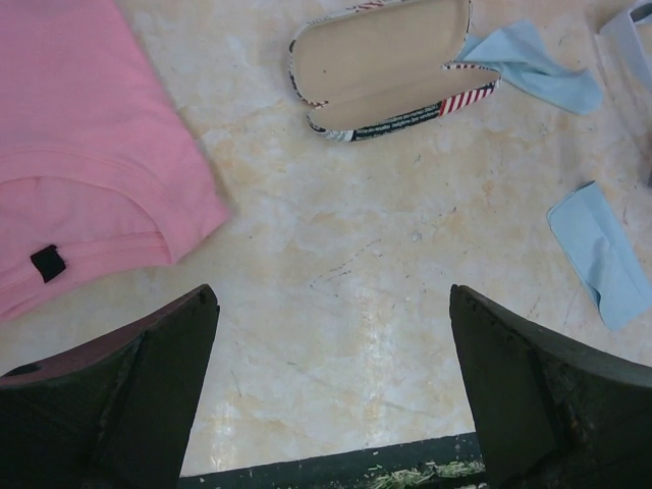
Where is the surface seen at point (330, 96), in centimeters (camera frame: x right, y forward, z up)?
(-0.1, 31.6, 11.9)

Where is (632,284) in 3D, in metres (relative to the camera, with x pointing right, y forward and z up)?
(0.296, 0.388, -0.039)

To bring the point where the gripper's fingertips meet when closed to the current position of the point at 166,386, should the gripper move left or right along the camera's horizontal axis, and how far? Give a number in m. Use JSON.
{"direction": "left", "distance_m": 0.045}

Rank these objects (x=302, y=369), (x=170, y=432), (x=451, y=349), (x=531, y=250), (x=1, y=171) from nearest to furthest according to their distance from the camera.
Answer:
(x=170, y=432) < (x=1, y=171) < (x=302, y=369) < (x=451, y=349) < (x=531, y=250)

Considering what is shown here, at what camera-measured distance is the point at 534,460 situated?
87mm

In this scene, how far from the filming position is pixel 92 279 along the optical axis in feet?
0.855

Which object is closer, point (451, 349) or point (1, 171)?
point (1, 171)

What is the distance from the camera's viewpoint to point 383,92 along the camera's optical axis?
33.0cm

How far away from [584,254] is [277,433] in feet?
1.048

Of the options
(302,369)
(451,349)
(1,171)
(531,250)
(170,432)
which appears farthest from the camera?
(531,250)

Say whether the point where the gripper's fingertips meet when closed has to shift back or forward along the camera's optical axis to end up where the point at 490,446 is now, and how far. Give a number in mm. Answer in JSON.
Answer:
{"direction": "back", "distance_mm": 38}

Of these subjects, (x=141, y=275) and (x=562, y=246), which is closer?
(x=141, y=275)

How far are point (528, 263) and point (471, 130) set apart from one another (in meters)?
0.129

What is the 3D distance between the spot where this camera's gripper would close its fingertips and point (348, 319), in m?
0.163

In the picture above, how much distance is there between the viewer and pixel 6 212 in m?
0.236

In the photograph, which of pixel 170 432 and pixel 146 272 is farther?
pixel 146 272

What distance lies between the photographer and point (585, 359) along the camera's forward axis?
0.264ft

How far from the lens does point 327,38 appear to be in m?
0.293

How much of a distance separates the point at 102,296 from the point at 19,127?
113 millimetres

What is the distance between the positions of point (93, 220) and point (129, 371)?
195 millimetres

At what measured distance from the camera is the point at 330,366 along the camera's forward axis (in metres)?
0.301

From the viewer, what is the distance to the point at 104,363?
7.9 centimetres

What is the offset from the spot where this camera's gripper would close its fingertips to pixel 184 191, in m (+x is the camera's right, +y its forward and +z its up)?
(-0.098, 0.115, 0.055)

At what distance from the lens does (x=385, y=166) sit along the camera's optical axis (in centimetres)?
32.6

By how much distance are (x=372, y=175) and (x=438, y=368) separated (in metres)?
0.166

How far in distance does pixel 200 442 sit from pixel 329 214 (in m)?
0.187

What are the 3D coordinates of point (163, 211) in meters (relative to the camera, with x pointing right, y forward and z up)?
(-0.109, 0.258, 0.022)
